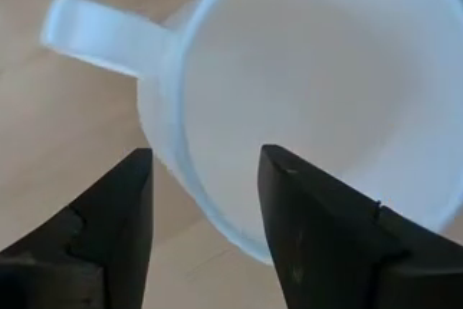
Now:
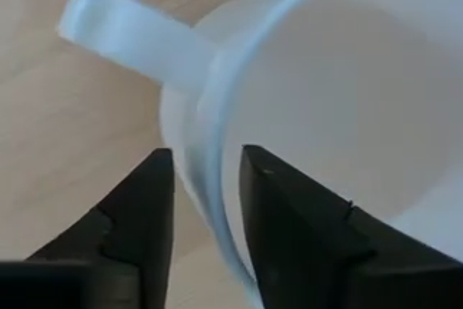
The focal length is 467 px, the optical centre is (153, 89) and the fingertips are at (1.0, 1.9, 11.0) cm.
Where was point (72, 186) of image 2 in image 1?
[51, 180]
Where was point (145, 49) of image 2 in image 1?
[111, 44]
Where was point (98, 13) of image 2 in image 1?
[69, 18]
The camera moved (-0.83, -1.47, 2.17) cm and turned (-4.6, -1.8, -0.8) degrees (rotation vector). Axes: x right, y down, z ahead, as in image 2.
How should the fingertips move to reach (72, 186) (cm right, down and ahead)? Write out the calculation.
In image 1: (51, 180)
Lens distortion: small
Without the rotation = (51, 180) rotated by (4.6, 1.8, 0.8) degrees = (66, 140)
Shift in y = 140 − 186 = -46 px
Pixels from centre = 140 − 89 = 51 px
Depth = (focal length × move down − pixels from centre × move ahead) / shift = (467 × (-1.47) − 51 × 2.17) / (-46) = (-686.49 − 110.67) / (-46) = -797.16 / (-46) = 17.3 cm
Right of the camera = (x − centre x) × depth / focal length = (72 − 153) × 17.3 / 467 = -3.0 cm
Down from the camera = (y − centre y) × depth / focal length = (186 − 89) × 17.3 / 467 = 3.6 cm
Offset = (right, down, depth) − fingertips = (-3.0, 3.6, 17.3) − (1.0, 1.9, 11.0) = (-4.0, 1.7, 6.3) cm
Between the fingers? no
